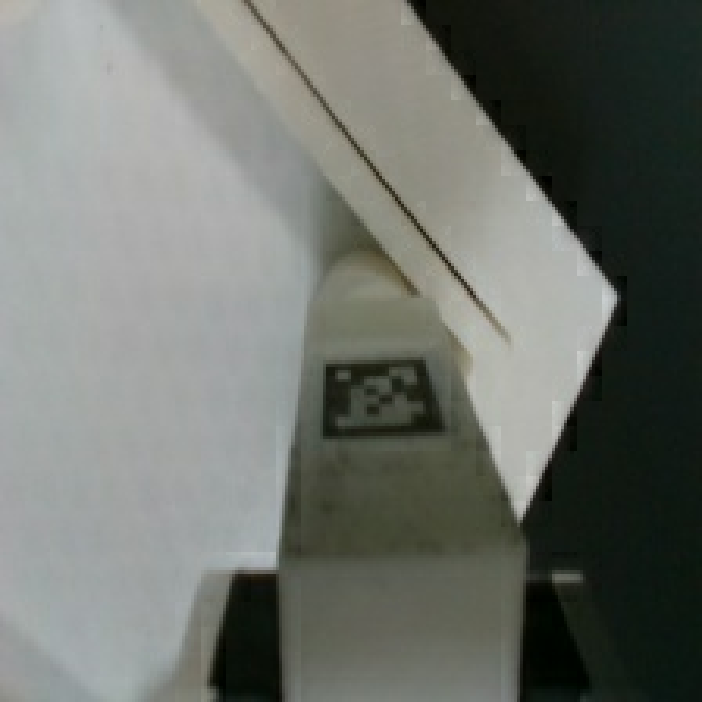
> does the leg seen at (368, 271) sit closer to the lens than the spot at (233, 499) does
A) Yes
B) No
A
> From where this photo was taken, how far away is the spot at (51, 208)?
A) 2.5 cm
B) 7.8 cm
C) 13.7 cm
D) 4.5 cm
C
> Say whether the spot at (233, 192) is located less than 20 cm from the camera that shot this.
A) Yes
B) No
A
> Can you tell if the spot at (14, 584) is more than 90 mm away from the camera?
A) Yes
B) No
A
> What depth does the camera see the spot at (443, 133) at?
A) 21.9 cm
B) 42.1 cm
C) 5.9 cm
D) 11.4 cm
D
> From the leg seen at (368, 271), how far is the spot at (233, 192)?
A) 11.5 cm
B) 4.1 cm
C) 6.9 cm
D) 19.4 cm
B
